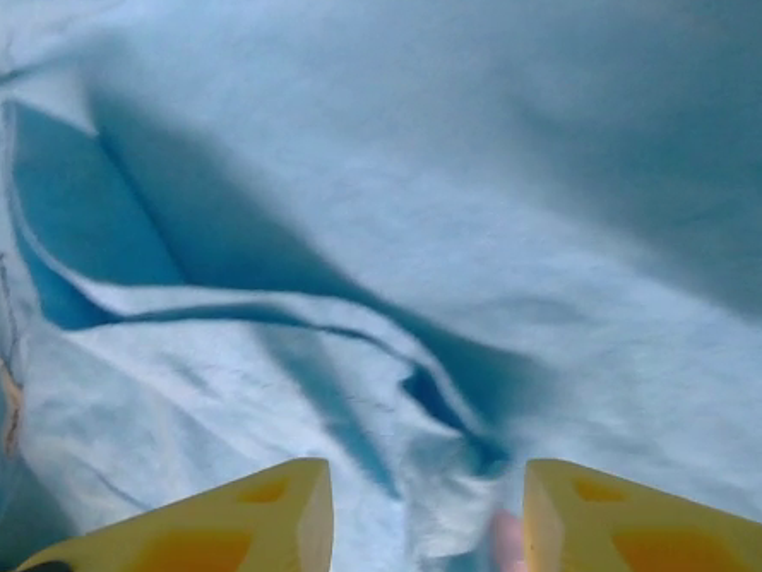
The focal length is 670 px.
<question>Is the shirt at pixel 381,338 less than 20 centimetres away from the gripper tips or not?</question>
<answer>Yes.</answer>
